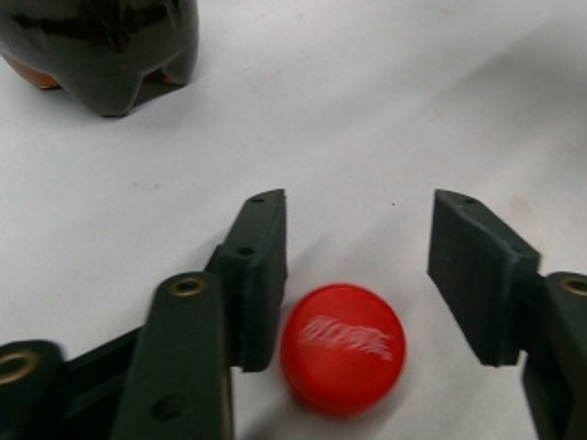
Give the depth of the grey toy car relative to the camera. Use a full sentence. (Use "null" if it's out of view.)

null

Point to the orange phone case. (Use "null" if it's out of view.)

null

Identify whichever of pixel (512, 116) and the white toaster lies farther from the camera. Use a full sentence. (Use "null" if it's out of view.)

null

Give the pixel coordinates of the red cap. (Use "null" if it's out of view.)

(342, 349)

